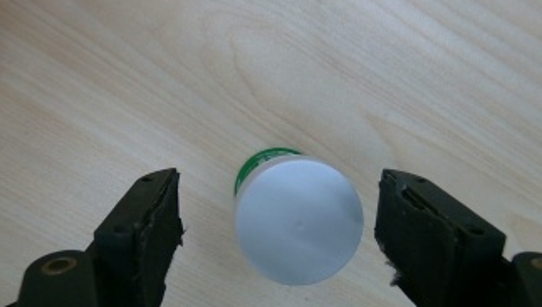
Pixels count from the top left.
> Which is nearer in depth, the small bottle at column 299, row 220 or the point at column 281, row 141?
the small bottle at column 299, row 220
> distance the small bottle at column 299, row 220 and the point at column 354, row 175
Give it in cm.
6.5 centimetres
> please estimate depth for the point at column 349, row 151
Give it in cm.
16.7 centimetres
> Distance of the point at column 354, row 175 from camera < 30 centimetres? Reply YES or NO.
YES
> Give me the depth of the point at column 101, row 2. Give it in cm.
15.0 centimetres
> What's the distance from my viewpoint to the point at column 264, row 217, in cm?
11.0 centimetres
